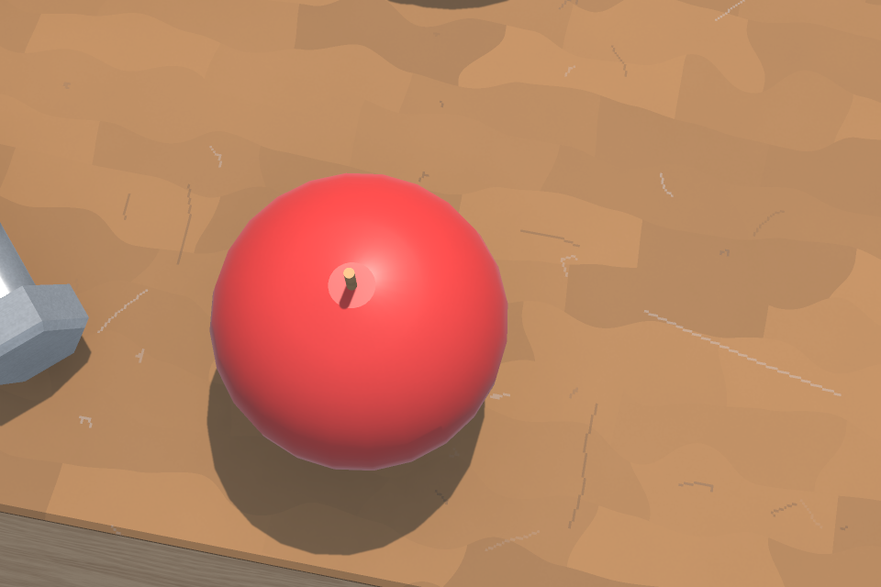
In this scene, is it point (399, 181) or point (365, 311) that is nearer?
point (365, 311)

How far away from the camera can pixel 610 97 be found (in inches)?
14.28

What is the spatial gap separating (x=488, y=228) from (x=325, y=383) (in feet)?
0.319

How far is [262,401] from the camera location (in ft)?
0.925

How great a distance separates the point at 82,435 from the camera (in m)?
0.334

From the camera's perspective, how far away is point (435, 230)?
28.4 centimetres

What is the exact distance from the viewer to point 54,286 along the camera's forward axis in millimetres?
323

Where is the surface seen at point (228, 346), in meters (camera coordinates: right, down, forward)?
(-0.051, 0.013, 0.284)

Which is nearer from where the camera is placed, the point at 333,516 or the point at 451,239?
the point at 451,239

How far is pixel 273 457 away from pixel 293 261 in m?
0.079

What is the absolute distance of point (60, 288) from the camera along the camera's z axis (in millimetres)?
325

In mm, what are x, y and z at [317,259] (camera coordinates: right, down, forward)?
(-29, -8, 275)

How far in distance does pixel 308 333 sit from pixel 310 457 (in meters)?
0.037

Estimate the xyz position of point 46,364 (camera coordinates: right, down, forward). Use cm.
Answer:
(-11.2, 2.0, 33.4)

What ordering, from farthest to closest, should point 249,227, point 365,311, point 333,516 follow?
point 333,516 > point 249,227 > point 365,311

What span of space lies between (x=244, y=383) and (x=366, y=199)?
0.175 ft

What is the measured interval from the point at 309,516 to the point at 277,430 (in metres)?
0.052

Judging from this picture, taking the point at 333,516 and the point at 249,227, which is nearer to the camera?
the point at 249,227

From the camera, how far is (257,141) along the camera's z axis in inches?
14.08

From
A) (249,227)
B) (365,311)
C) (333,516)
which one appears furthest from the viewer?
(333,516)

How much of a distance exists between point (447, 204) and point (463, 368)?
1.73 inches

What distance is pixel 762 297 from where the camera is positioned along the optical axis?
1.137 ft

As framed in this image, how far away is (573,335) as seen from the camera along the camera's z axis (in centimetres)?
34.3
